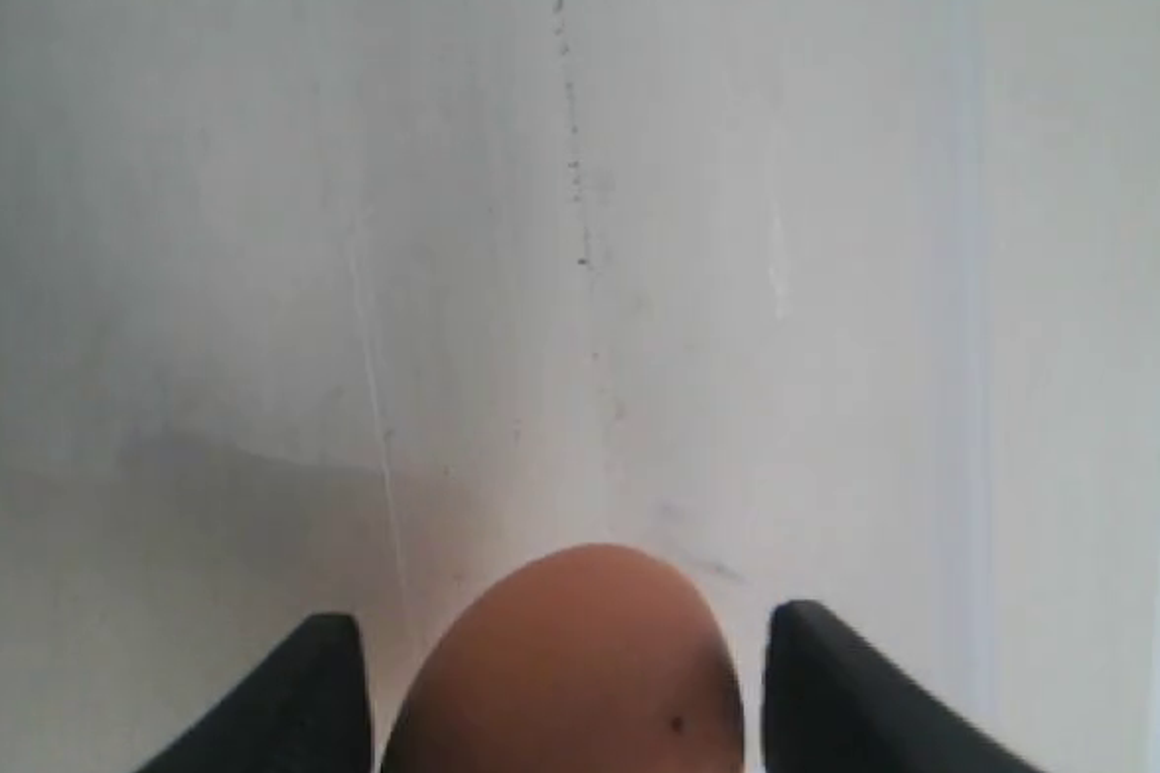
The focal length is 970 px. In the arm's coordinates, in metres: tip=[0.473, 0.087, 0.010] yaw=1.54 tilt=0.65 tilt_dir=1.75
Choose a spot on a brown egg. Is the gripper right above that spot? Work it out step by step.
Brown egg: pixel (563, 764)
Where the gripper would land: (562, 683)
Gap right in the image: about -0.011 m
Gap up in the image: about 0.001 m
Image right, in the arm's axes = (cos(yaw), sin(yaw)) = (cos(1.54), sin(1.54)) = (0.031, 1.000)
Image up, in the arm's axes = (-sin(yaw), cos(yaw)) = (-1.000, 0.031)
Move = gap right * image right + gap up * image up = -0.011 * (0.031, 1.000) + 0.001 * (-1.000, 0.031) = (-0.001, -0.011) m
New position = tip + move = (0.473, 0.087) + (-0.001, -0.011) = (0.472, 0.076) m
Distance to move = sqrt((-0.001)^2 + (-0.011)^2) = 0.011 m
Lined up (within 0.02 m)? 0.011 < 0.02, so yes
